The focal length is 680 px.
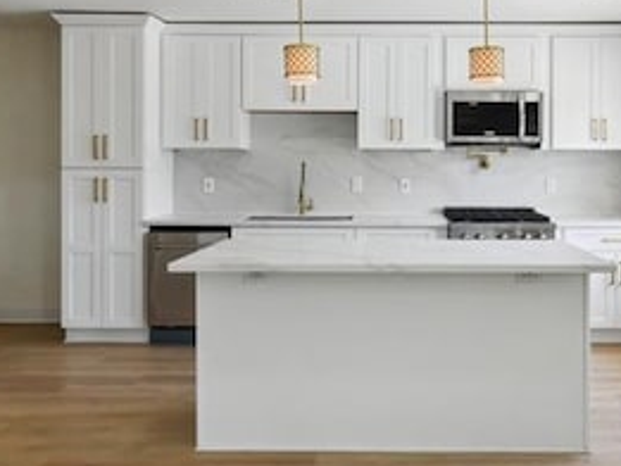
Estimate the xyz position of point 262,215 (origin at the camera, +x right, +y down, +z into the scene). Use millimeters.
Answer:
(-332, -156, 5273)

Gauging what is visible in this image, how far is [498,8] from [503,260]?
7.45 ft

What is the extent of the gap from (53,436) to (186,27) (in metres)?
2.95

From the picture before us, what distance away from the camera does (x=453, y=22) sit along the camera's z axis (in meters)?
4.80

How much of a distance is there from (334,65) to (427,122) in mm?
807

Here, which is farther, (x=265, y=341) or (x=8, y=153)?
(x=8, y=153)

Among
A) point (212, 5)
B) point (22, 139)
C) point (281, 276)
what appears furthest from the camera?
point (22, 139)

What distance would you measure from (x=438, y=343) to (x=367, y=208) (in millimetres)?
2492

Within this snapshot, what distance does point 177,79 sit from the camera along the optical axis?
507cm

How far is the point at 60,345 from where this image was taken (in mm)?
5038

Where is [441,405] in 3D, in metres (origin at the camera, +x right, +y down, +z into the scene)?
(0.59, 0.74, 3.01)

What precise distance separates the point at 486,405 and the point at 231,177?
10.1 feet

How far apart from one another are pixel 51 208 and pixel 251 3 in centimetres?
241

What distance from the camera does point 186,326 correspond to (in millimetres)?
4895

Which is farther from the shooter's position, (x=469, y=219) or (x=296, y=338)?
(x=469, y=219)

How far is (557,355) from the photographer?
9.61 feet

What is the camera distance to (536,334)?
293 cm

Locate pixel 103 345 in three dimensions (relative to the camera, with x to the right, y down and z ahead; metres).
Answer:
(-1.39, 0.75, 4.99)

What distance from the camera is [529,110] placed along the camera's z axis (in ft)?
15.5

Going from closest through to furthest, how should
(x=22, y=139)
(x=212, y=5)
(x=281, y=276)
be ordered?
(x=281, y=276), (x=212, y=5), (x=22, y=139)

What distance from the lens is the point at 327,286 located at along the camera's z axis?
9.94 feet

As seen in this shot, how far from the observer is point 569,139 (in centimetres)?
481

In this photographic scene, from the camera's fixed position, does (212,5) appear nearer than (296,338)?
No
